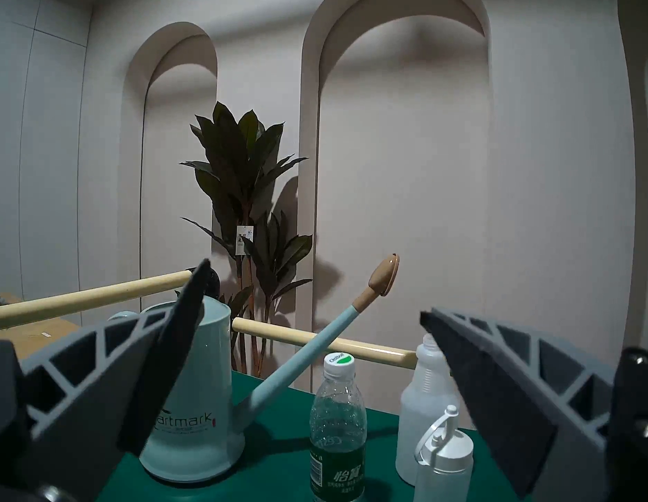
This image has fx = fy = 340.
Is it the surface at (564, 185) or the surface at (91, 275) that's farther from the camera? I'd go with the surface at (91, 275).
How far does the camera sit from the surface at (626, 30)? The camera is 106 cm from the surface at (626, 30).
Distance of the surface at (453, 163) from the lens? About 140 cm from the camera.
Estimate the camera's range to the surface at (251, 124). Around 123 cm.
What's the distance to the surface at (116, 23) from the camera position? Its depth is about 188 cm.
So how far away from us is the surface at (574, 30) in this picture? Somewhere near 101 cm.
